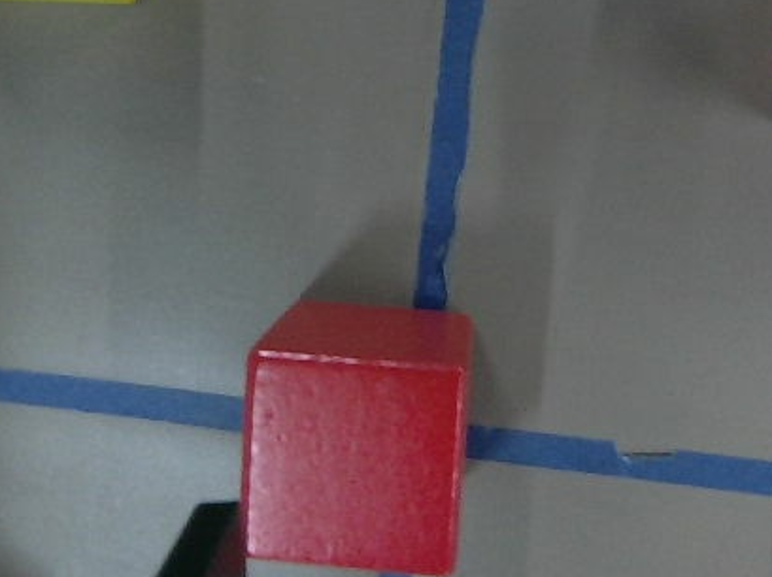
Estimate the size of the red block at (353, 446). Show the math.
Actual size ~ 6.3 cm
Opposite edges: (343, 564), (365, 306)
Size in pixels = sqrt((365 - 343)**2 + (564 - 306)**2) = 259 px
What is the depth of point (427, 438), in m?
0.193
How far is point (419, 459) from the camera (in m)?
0.193
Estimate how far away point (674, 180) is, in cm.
23.1
